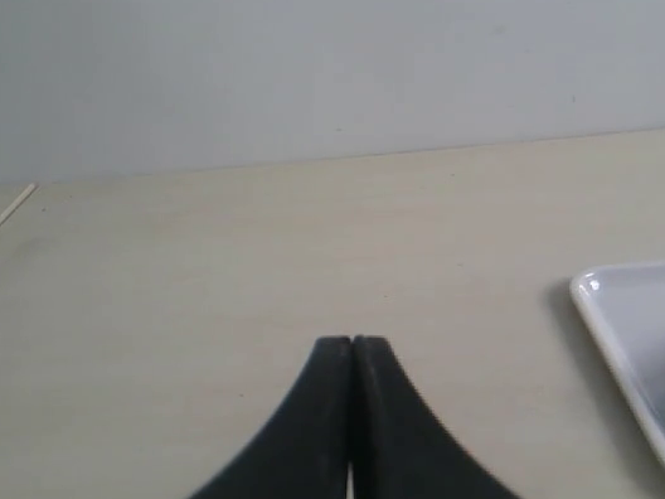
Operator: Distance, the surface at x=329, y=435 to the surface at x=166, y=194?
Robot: 62.2 centimetres
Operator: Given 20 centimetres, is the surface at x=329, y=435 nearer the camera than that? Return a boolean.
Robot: true
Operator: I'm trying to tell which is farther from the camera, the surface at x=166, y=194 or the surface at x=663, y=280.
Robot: the surface at x=166, y=194
